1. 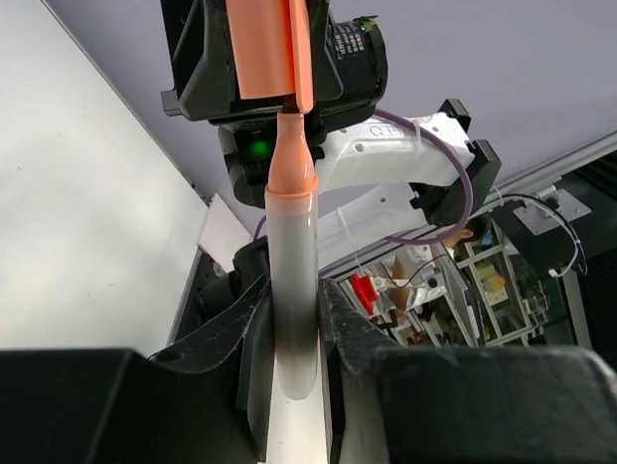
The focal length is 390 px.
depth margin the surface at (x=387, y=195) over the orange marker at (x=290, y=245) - 352 millimetres
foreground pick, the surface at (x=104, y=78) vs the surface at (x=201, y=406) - the surface at (x=201, y=406)
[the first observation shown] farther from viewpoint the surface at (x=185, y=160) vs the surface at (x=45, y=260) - the surface at (x=185, y=160)
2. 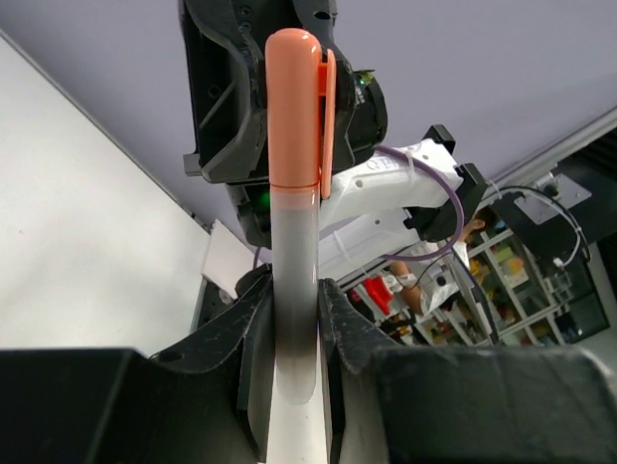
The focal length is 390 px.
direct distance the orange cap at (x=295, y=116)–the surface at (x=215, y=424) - 76 millimetres
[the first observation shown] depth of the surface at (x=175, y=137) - 731 millimetres
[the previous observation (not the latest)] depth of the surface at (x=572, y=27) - 664 millimetres
